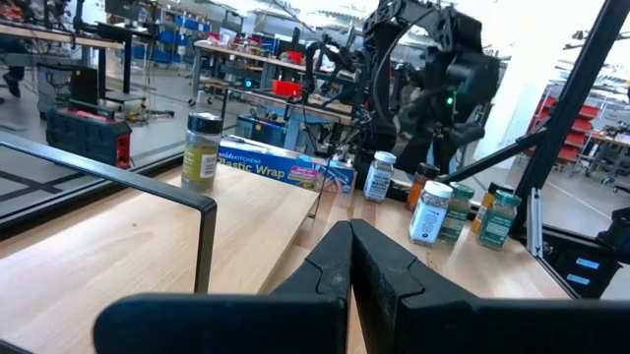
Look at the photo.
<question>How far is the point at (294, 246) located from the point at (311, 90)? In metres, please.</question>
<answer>about 2.011 metres</answer>
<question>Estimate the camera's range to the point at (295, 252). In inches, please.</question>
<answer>about 17.6 inches</answer>
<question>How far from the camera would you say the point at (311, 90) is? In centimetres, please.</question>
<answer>about 232.8 centimetres</answer>
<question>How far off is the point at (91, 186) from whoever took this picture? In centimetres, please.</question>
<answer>about 45.7 centimetres</answer>
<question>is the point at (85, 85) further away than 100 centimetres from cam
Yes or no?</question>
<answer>yes</answer>
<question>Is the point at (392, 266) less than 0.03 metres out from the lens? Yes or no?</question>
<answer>no</answer>
